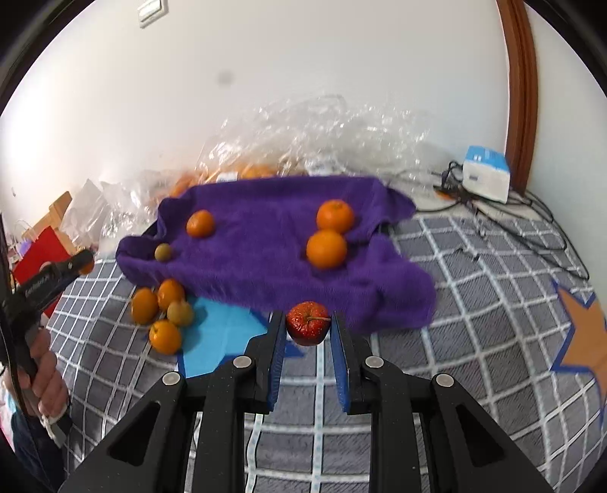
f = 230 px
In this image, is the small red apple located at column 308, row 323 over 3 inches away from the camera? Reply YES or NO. YES
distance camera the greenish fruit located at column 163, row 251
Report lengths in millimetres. It's roughly 268 millimetres from the lens.
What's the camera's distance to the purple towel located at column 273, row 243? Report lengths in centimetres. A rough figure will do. 27 centimetres from the camera.
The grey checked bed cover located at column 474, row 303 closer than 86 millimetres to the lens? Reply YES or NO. NO
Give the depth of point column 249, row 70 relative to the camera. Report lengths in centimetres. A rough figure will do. Around 35 centimetres.
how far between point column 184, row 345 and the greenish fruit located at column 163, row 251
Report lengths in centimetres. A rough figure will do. It's about 14 centimetres.
